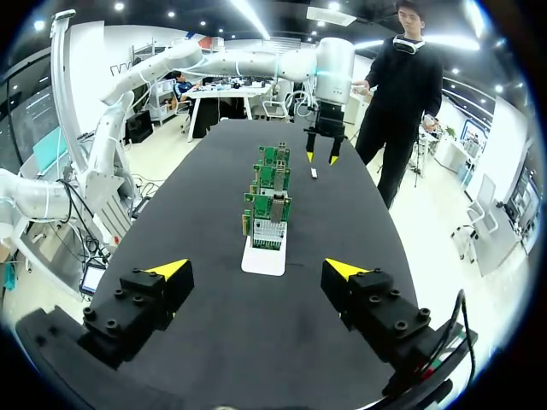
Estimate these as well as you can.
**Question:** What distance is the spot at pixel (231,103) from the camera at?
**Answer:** That's 2.599 meters.

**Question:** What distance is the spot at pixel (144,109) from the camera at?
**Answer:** That's 2.758 meters.

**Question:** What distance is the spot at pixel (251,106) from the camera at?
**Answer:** That's 2.642 meters.

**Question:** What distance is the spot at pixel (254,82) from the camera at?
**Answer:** That's 2.422 meters.

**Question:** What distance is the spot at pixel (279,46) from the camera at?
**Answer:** That's 4.435 meters.

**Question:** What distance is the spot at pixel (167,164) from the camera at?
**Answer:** That's 2.056 meters.

